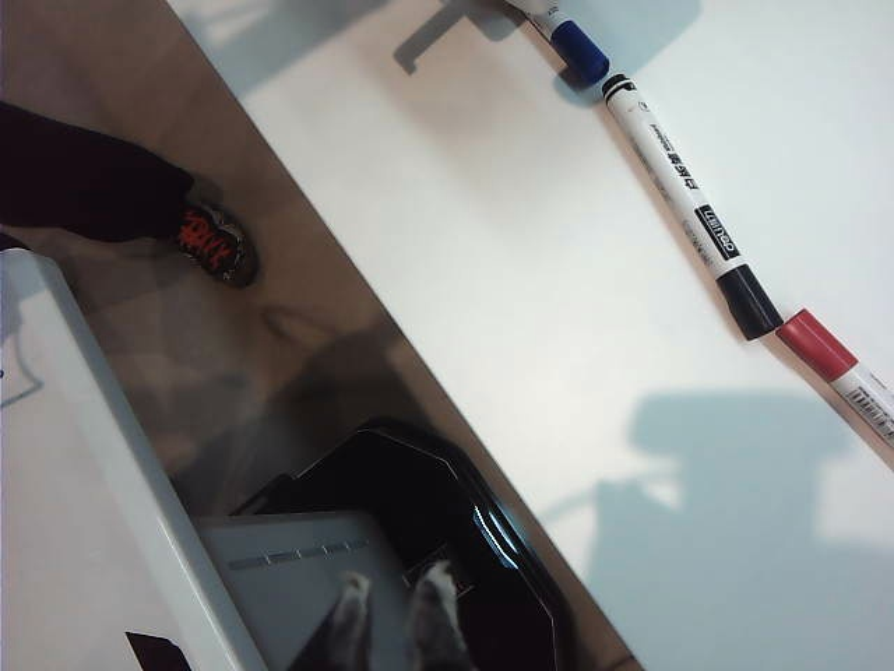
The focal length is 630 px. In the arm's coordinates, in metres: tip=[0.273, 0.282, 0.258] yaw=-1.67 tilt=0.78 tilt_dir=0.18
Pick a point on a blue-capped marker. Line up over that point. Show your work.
Blue-capped marker: pixel (563, 34)
Going straight down, the gripper lands at: (565, 499)
Offset right in the picture ≈ 0.005 m
Offset up in the picture ≈ 0.234 m
Picture right, in the arm's axes = (cos(yaw), sin(yaw)) = (cos(-1.67), sin(-1.67)) = (-0.099, -0.995)
Picture up, in the arm's axes = (-sin(yaw), cos(yaw)) = (0.995, -0.099)
Move = offset right × picture right + offset up × picture up = 0.005 × (-0.099, -0.995) + 0.234 × (0.995, -0.099) = (0.232, -0.028) m
Goal = tip + move = (0.273, 0.282) + (0.232, -0.028) = (0.505, 0.254) m
Length of the move = √(0.232² + (-0.028)²) = 0.234 m
Lined up to begin with (within 0.02 m)? 0.234 ≥ 0.02, so no
